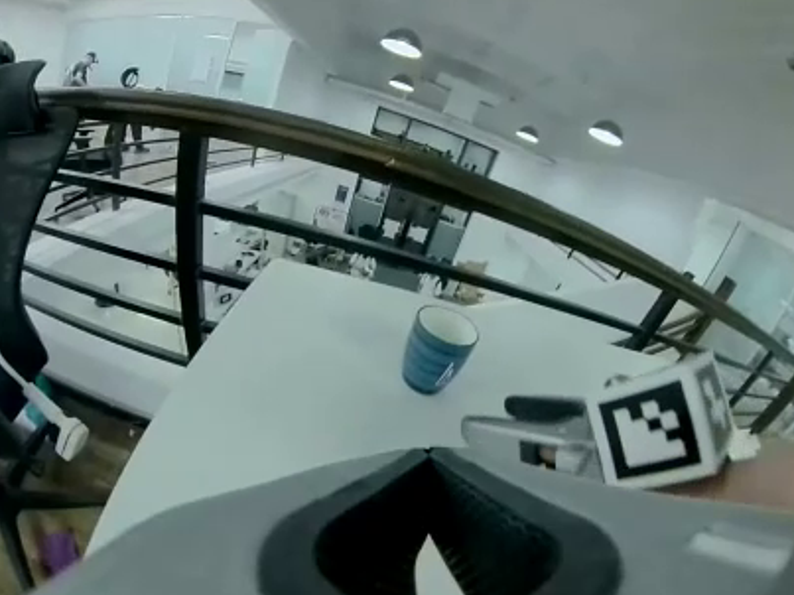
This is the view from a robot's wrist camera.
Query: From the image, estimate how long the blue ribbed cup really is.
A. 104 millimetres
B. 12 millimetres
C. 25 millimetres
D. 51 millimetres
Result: A.
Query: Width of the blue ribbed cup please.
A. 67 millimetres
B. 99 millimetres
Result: A.
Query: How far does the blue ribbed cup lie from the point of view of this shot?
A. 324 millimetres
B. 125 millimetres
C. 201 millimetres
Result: A.
